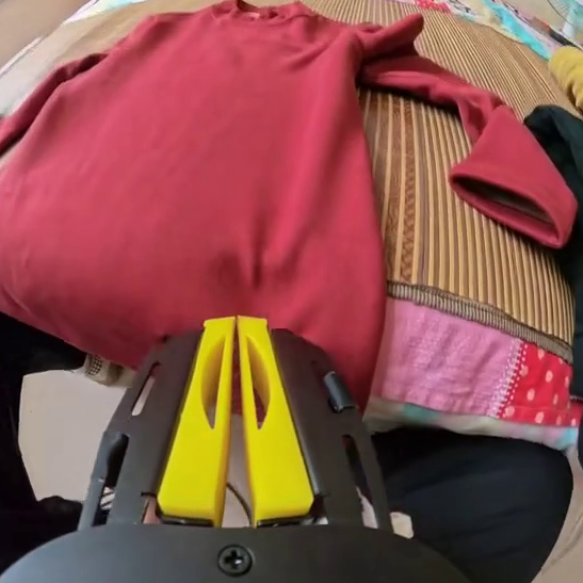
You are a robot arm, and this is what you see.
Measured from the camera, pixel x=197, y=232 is 9 inches away.
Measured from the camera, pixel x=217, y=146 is 10 inches away.
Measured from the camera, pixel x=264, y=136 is 10 inches away.
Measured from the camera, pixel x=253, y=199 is 9 inches away.
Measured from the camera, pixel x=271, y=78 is 12 inches away.
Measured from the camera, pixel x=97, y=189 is 9 inches away.
